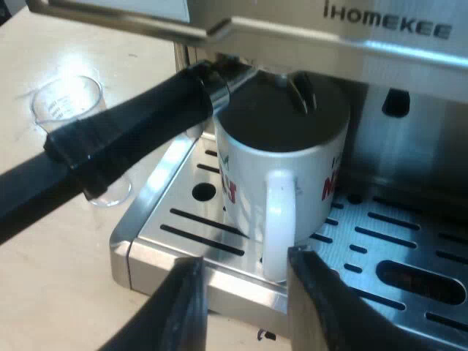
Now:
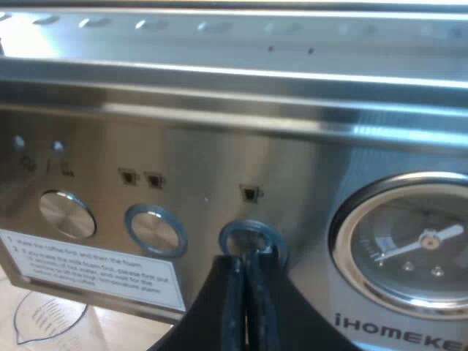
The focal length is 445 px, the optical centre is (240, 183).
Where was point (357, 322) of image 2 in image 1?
[344, 10]
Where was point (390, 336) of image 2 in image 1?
[370, 23]
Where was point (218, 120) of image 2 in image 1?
out of view
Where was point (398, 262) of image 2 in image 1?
out of view
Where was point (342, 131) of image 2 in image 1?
out of view
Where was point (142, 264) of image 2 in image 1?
out of view
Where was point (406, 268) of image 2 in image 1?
out of view
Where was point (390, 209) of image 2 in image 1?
out of view
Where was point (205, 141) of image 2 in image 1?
out of view
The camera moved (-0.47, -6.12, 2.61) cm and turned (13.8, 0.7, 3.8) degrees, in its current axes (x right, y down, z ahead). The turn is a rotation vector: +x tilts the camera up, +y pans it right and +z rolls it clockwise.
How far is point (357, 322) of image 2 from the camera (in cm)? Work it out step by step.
Match in image 1: (344, 10)
Lens distortion: small
Without the rotation = (344, 10) rotated by (-13.8, -0.7, -3.8) degrees = (325, 119)
Shift in y = 119 − 322 = -203 px
Pixels from centre = 119 − 183 = -64 px
Depth = (focal length × move down − pixels from centre × move ahead) ÷ shift = (445 × (-6.12) − (-64) × 2.61) ÷ (-203) = (-2723.4 − (-167.04)) ÷ (-203) = -2556.36 ÷ (-203) = 12.6 cm
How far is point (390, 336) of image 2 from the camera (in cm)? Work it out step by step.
Match in image 1: (370, 23)
Lens distortion: small
Without the rotation = (370, 23) rotated by (-13.8, -0.7, -3.8) degrees = (350, 129)
Shift in y = 129 − 336 = -207 px
Pixels from centre = 129 − 183 = -54 px
Depth = (focal length × move down − pixels from centre × move ahead) ÷ shift = (445 × (-6.12) − (-54) × 2.61) ÷ (-207) = (-2723.4 − (-140.94)) ÷ (-207) = -2582.46 ÷ (-207) = 12.5 cm
